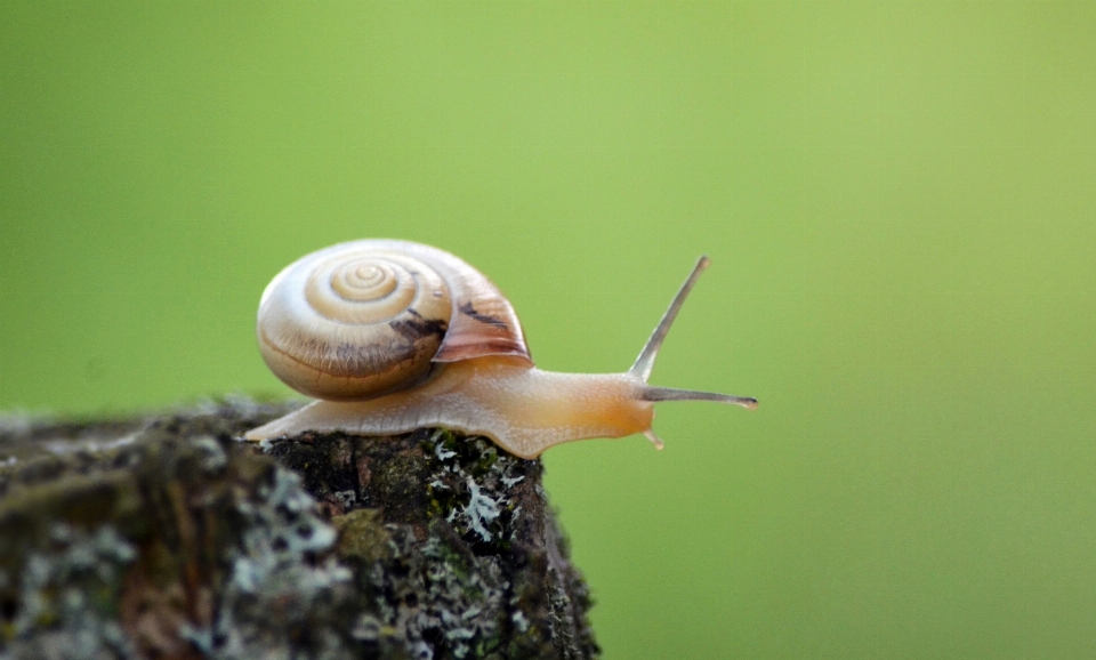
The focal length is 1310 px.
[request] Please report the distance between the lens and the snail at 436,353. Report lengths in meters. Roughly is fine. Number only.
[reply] 0.07
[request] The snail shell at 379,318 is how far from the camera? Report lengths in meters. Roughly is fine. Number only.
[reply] 0.07
